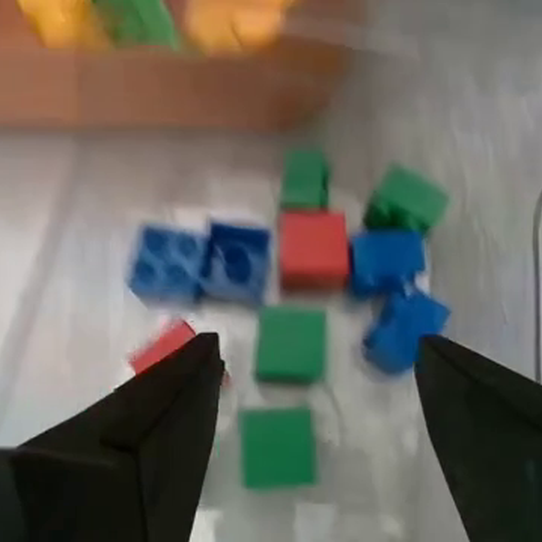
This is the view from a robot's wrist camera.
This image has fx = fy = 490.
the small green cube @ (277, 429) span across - 3.0cm
